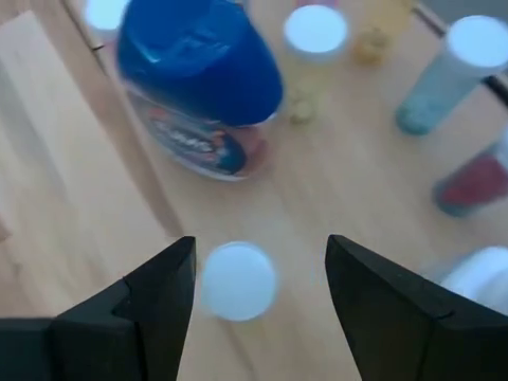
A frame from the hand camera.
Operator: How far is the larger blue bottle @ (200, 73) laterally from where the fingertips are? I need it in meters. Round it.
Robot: left 0.02 meters
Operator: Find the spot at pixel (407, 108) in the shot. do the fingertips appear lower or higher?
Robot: lower
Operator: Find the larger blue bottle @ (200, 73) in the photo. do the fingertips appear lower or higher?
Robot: lower
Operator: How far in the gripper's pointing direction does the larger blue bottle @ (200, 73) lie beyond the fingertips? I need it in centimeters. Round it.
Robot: 2 centimeters
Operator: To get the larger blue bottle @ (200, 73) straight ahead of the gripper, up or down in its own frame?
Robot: up
